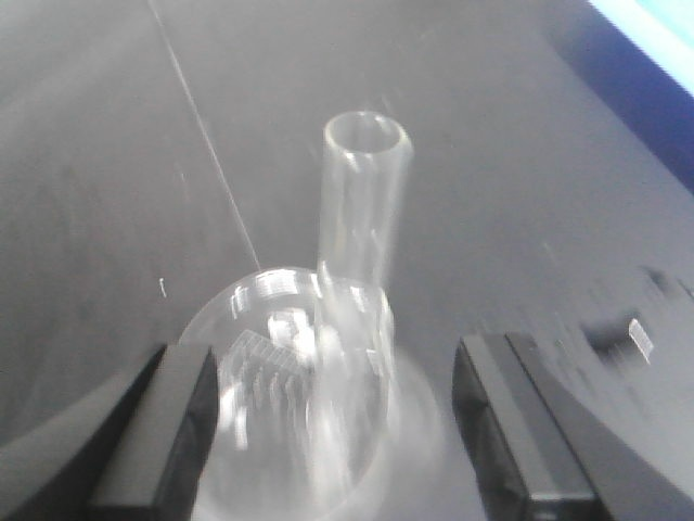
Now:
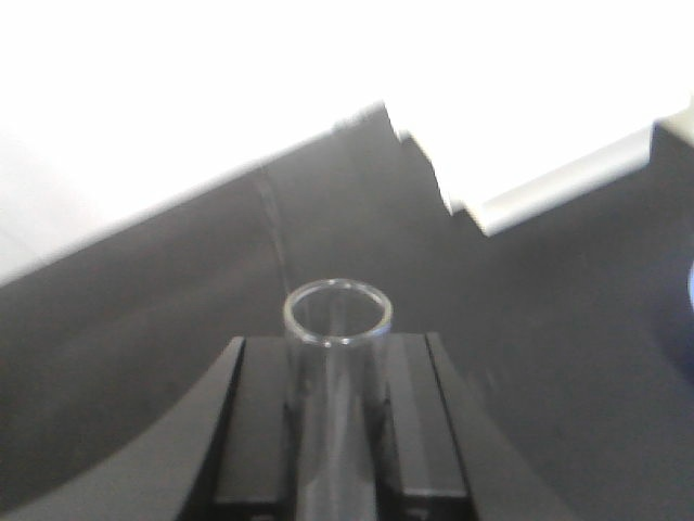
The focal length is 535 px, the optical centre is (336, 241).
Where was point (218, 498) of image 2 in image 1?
on the gripper
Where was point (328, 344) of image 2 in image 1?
moved
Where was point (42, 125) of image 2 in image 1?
out of view
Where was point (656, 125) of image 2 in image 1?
out of view
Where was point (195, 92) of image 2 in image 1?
out of view
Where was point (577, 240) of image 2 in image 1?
out of view
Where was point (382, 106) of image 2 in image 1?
out of view
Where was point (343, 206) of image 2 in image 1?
out of view
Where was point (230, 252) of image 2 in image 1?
[102, 25]
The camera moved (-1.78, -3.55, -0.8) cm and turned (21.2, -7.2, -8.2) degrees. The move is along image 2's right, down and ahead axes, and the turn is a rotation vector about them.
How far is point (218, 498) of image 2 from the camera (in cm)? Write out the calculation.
Same point in image 1: it moves with the camera, so can't triangulate
Depth ~ 7.3 cm
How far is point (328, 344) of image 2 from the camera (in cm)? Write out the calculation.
Same point in image 1: it moved, so can't triangulate
Depth ~ 9.5 cm
